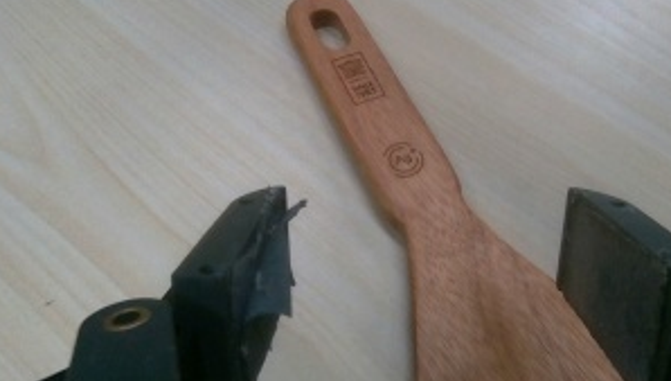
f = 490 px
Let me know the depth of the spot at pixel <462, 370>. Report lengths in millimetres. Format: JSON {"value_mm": 117}
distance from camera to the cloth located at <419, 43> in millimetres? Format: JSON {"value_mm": null}
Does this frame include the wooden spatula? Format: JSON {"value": true}
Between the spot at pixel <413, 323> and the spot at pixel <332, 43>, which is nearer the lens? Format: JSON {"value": "spot at pixel <413, 323>"}
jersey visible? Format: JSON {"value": false}
